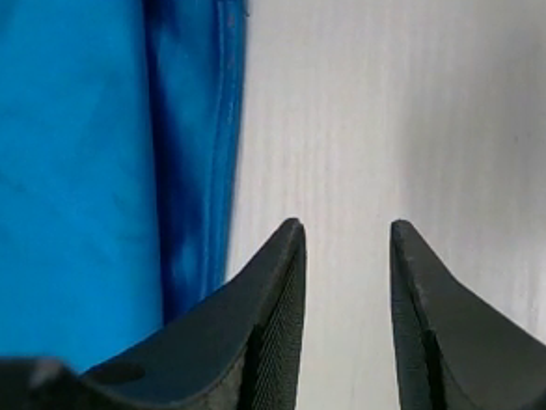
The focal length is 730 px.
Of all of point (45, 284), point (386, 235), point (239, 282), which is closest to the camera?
point (239, 282)

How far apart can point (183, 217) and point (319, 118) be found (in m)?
0.055

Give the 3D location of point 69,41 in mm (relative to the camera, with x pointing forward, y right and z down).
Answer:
(230, -62, -51)

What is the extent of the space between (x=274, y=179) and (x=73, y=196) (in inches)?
2.80

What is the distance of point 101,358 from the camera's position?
0.840 ft

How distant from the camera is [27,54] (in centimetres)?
24.0

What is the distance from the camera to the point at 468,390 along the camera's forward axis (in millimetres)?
68

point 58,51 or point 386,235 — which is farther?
point 58,51

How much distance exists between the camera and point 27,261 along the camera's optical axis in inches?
10.42

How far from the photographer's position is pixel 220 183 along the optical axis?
0.222m

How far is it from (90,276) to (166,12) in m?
0.092

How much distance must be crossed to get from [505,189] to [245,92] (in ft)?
0.263

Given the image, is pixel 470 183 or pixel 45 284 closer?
pixel 470 183

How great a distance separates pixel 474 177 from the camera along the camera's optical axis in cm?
18.9

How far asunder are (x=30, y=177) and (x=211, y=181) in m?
0.069

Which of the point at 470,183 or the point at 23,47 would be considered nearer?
the point at 470,183

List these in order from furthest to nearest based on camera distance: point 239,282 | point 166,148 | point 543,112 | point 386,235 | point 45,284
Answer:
point 45,284
point 166,148
point 386,235
point 543,112
point 239,282

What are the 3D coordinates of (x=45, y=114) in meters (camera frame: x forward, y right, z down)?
(0.243, -0.073, -0.030)

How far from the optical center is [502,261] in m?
0.192

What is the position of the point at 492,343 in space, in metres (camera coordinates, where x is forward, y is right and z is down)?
(0.085, 0.026, 0.016)

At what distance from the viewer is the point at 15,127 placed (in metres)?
0.251

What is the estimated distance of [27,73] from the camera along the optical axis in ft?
0.794

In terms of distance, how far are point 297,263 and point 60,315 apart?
15.7 centimetres
